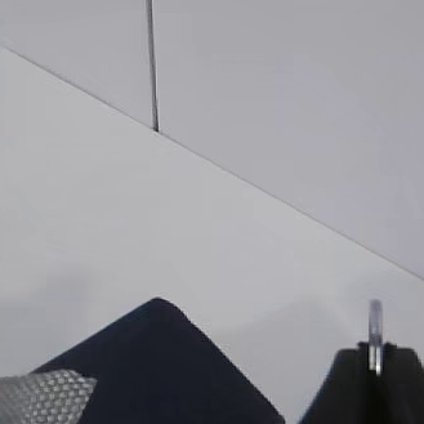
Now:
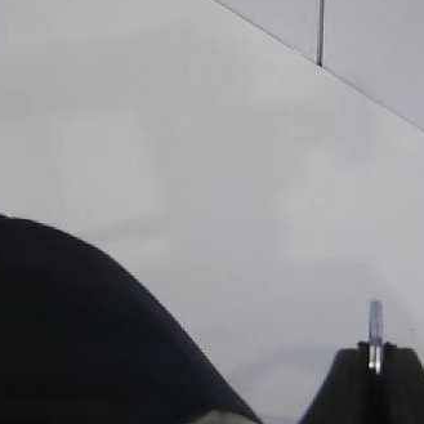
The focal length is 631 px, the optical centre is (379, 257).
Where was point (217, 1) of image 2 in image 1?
[41, 69]
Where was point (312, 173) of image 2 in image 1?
[149, 235]
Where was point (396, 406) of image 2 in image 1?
on the gripper
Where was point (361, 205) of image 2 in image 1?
[199, 262]
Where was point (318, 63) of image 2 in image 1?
[155, 128]
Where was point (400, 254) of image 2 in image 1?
[237, 305]
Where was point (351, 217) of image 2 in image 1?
[189, 274]
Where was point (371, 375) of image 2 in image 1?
on the gripper
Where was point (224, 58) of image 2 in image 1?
[53, 126]
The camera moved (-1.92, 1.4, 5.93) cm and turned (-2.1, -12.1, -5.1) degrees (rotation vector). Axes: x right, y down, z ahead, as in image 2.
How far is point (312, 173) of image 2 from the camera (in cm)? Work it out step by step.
Same point in image 1: (149, 235)
Lens distortion: small
Without the rotation = (149, 235) rotated by (2.1, 12.1, 5.1) degrees = (294, 200)
Disparity in y = 200 − 173 = 27 px
Pixels from centre = 200 − 257 = -57 px
Depth = (focal length × move down − pixels from centre × move ahead) / disparity = (631 × 1.4 − (-57) × 5.93) / 27 = (883.4 − (-338.01)) / 27 = 1221.41 / 27 = 45.2 cm
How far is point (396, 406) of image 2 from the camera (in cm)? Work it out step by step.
Same point in image 1: it moves with the camera, so can't triangulate
Depth ≈ 9.4 cm
